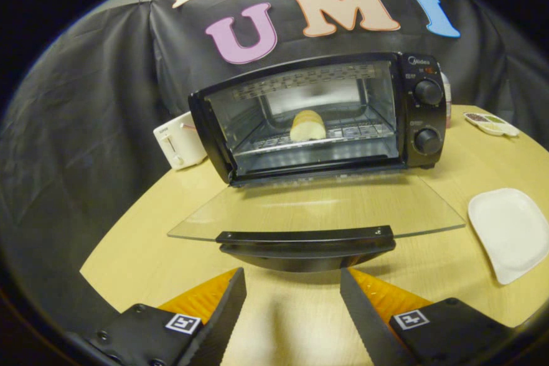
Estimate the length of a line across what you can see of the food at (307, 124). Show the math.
Actual size ≈ 4.7 cm
Endpoints: (290, 127), (323, 123)
Size in pixels = √((323 - 290)² + (127 - 123)²) = 33 px
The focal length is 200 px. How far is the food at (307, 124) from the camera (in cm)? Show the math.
Depth = focal length × actual size / size in pixels = 200 × 4.7 / 33 = 28.5 cm
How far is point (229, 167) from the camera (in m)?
0.314
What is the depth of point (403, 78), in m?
0.190
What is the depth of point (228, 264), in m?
0.232
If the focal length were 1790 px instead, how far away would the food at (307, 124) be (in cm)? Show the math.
Depth = focal length × actual size / size in pixels = 1790 × 4.7 / 33 = 254.9 cm
